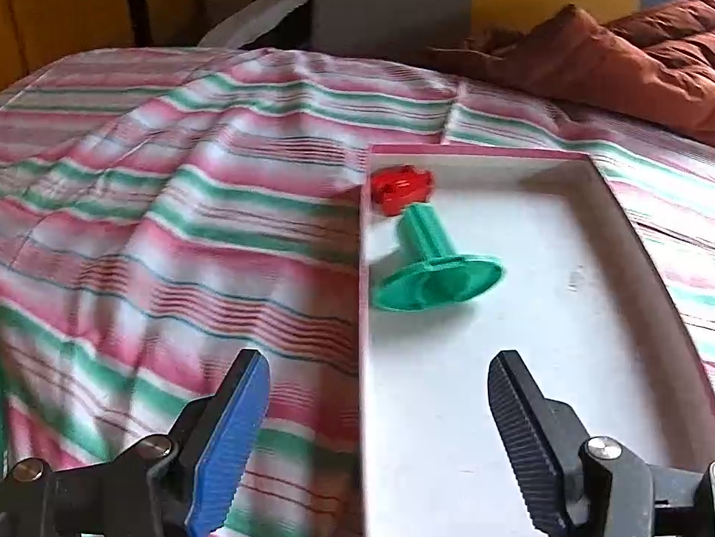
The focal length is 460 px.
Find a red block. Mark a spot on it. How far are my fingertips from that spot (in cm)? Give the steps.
Where the fingertips would meet: pixel (377, 354), depth ≈ 13.1 cm
Red block: pixel (401, 187), depth ≈ 32.4 cm
Ahead = object depth − fingertip depth = 32.4 − 13.1 = 19.3 cm
Right of the fingertips ≈ 1.7 cm
Down from the fingertips ≈ -6.9 cm
Straight-line distance = √(ahead² + right² + down²) = √(19.3² + 1.7² + (-6.9)²) = 20.6 cm
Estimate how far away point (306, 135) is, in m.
0.399
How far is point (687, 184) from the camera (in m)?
0.386
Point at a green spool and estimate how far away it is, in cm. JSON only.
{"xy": [434, 270], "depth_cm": 24.5}
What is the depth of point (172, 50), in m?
0.598
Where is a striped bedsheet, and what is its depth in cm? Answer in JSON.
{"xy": [129, 200], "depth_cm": 34.3}
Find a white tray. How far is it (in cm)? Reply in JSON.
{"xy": [573, 311], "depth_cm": 26.4}
